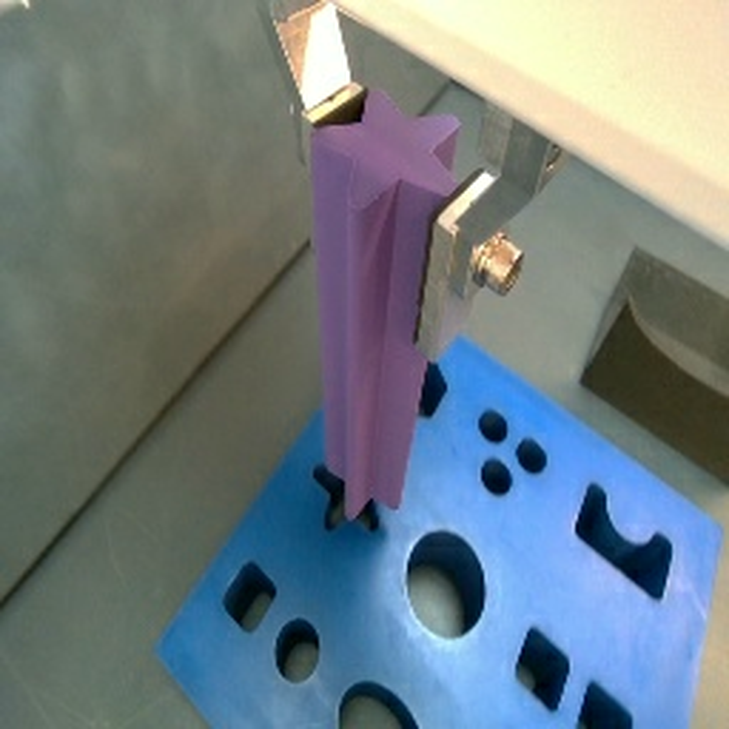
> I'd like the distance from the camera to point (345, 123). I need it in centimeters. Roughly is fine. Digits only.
14
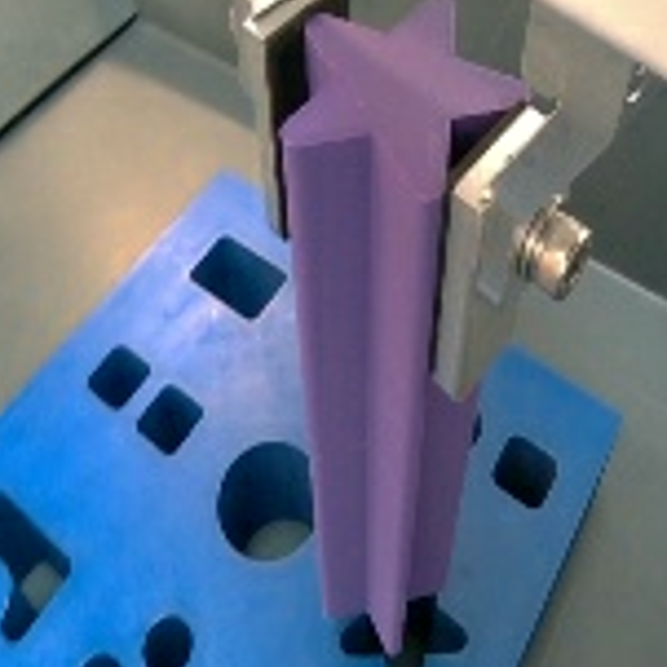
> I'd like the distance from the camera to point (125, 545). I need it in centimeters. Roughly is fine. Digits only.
27
